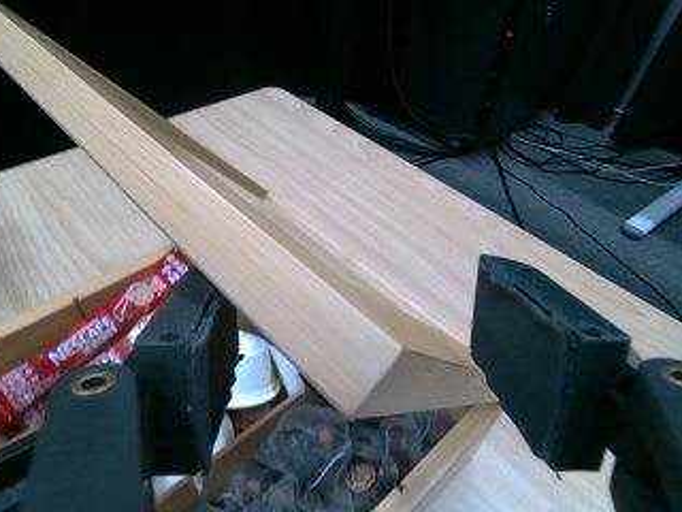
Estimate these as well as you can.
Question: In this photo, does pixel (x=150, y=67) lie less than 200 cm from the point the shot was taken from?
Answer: yes

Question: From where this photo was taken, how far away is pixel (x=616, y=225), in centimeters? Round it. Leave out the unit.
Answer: 155

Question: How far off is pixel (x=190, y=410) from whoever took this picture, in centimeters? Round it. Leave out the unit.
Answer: 7

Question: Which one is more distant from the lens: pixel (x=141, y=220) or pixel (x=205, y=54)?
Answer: pixel (x=205, y=54)

